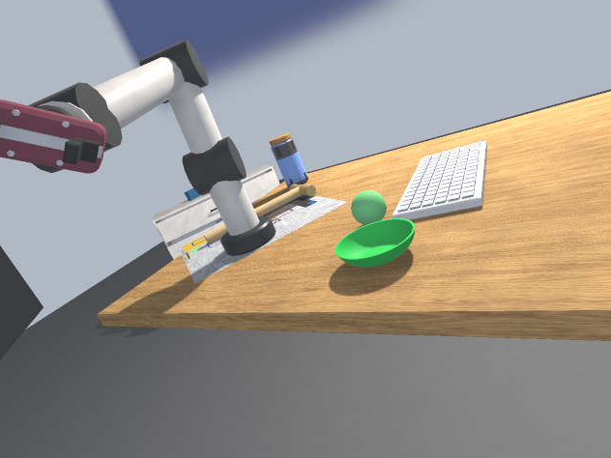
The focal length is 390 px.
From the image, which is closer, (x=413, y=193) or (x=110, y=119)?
(x=110, y=119)

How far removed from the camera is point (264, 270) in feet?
2.106

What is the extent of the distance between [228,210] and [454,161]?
1.420 feet

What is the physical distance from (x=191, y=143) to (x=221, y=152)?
2.43 inches

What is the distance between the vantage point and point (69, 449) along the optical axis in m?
1.947

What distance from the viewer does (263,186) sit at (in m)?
2.597

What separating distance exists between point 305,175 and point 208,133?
459mm

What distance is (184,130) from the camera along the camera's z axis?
28.55 inches

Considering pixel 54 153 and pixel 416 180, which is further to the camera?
pixel 416 180

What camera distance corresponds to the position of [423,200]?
601mm

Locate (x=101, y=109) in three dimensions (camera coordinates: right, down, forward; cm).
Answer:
(-26.5, -15.5, 50.6)

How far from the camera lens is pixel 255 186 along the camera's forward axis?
2.580m

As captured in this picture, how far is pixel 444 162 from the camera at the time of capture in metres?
0.738

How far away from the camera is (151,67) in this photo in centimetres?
64.1

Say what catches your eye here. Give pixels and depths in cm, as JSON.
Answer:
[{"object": "hammer", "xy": [268, 207], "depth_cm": 97.0}, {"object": "ball", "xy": [368, 207], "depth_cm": 60.5}, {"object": "jar", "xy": [288, 159], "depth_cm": 110.8}, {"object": "keyboard", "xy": [446, 183], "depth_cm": 63.3}]

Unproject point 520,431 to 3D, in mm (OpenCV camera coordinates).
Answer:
(637, 600, 1157)

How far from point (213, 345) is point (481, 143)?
2.009 metres

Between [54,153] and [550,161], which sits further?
[550,161]
